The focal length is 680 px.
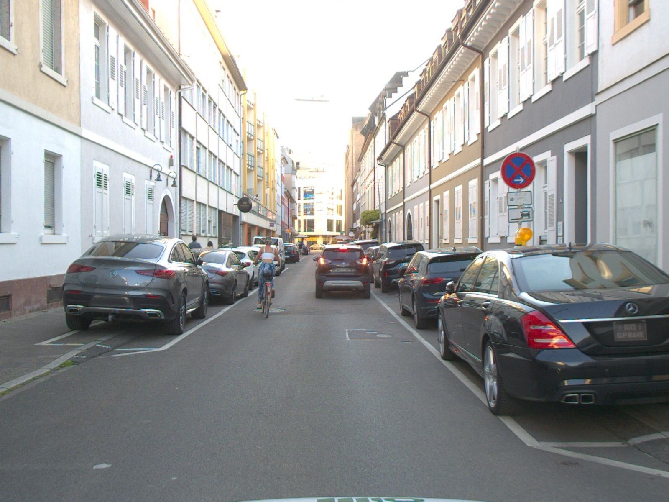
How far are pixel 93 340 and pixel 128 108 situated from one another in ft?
40.6

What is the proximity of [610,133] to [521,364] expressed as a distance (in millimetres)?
8979

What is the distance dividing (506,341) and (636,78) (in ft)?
25.7

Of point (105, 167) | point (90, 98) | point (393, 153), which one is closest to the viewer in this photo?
point (90, 98)

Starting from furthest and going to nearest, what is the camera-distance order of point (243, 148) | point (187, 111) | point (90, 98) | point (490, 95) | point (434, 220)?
1. point (243, 148)
2. point (434, 220)
3. point (187, 111)
4. point (490, 95)
5. point (90, 98)

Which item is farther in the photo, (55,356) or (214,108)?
(214,108)

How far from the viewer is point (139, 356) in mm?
9803

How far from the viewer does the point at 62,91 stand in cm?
1573

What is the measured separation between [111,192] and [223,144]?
72.0 feet

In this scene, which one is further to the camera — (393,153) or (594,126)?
(393,153)

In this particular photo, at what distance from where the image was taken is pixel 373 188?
7202 cm

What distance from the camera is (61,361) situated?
9.33 metres

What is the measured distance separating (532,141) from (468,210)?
8.32 m

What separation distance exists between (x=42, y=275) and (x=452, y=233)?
18.3 metres

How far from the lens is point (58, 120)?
50.1ft

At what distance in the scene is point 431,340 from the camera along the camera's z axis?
11.4m

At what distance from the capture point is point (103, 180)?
18.5 meters

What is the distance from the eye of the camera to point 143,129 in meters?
22.7

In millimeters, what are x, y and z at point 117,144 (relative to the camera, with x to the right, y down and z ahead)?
(-6375, -2964, 19801)

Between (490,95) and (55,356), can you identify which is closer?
(55,356)

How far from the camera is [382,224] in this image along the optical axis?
60.9 meters

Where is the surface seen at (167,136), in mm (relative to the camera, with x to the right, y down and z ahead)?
(-6652, -4353, 26955)

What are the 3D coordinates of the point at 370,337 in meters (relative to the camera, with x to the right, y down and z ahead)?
(0.62, 1.42, 11.62)
